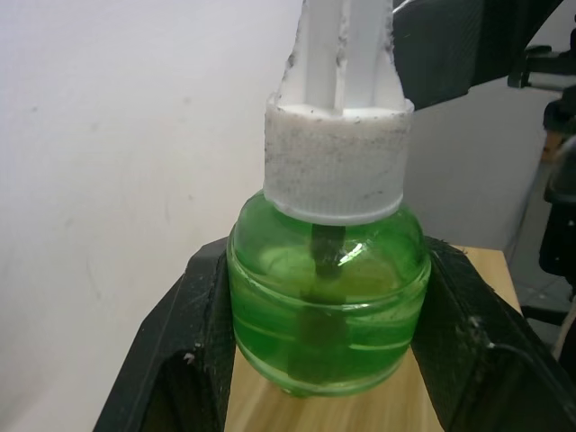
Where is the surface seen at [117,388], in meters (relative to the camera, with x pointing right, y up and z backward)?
(-0.027, -0.027, -0.055)

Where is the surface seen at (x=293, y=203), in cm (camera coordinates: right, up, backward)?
(0.1, 0.2, -6.1)

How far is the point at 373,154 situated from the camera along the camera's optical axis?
0.056m

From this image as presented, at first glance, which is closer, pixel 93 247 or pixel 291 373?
pixel 291 373

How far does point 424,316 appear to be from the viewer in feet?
0.246

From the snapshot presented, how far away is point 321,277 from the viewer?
0.205 ft

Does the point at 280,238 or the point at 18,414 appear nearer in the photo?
the point at 280,238

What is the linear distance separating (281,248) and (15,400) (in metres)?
0.200

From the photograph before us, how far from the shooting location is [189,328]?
6.0 centimetres

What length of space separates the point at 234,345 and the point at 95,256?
0.179 m

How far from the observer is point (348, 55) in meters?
0.054

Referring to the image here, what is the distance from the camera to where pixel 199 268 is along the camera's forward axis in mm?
73

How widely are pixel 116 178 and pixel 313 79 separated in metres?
0.211

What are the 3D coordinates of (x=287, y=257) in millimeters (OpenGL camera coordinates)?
(0, -8, -63)

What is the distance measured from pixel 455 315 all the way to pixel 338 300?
21 mm

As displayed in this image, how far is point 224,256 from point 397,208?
0.122 ft

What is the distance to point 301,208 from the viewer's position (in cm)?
6.0

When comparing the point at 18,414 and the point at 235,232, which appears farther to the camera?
the point at 18,414

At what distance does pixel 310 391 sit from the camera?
0.073 meters

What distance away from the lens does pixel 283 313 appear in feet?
0.214
